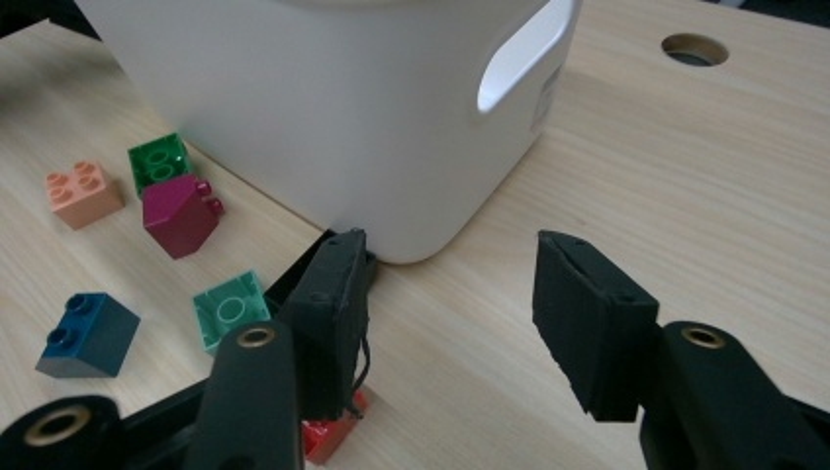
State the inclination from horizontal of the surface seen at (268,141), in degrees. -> 87 degrees
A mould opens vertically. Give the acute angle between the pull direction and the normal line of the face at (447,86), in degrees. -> 86 degrees
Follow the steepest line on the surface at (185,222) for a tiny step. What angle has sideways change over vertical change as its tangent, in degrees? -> 1 degree
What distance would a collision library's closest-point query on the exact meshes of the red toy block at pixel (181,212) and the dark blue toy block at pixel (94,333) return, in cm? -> 3.7 cm
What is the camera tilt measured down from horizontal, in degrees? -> 54 degrees
